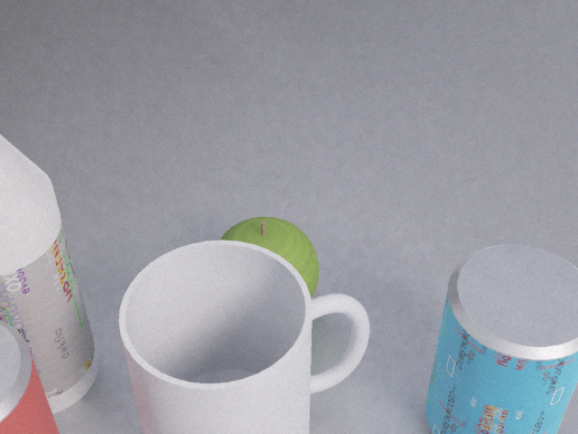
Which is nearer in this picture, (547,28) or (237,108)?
(237,108)

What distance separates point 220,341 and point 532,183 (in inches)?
11.17

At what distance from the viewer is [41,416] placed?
0.397 meters

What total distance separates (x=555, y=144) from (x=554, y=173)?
3.6 centimetres

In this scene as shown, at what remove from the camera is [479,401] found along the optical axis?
419 mm

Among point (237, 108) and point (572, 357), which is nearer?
point (572, 357)

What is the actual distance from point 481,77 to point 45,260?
45.2 cm

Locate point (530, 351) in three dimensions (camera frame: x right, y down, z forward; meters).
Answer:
(0.111, 0.062, 0.385)

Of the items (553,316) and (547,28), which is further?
(547,28)

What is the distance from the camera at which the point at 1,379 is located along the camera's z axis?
1.224ft

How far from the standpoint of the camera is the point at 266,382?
37.6cm

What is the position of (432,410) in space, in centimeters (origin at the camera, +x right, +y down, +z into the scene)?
(7.9, 10.8, 46.5)

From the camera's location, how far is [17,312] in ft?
1.393

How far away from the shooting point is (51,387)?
0.472 metres

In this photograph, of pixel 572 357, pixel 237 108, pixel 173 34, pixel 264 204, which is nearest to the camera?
pixel 572 357

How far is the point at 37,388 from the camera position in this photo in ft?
1.282

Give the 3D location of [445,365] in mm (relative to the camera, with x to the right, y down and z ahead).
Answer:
(80, 76, 430)

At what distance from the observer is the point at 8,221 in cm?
39.2

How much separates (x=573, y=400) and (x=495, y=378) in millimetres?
119

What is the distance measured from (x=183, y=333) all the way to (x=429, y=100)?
13.39 inches

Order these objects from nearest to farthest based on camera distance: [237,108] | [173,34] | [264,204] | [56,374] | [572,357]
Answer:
1. [572,357]
2. [56,374]
3. [264,204]
4. [237,108]
5. [173,34]

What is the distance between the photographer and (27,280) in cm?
41.5

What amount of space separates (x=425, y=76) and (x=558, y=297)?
14.41 inches
